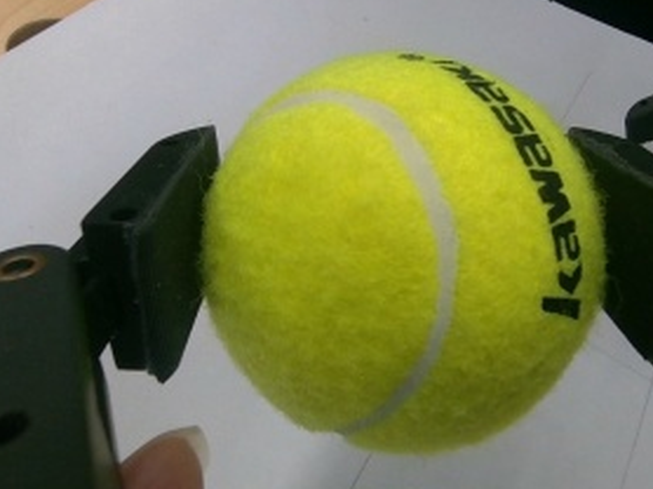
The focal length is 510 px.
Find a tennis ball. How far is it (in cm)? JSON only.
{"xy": [407, 259], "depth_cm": 7.3}
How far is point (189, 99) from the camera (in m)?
0.300
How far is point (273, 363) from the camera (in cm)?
8.2
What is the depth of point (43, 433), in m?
0.049
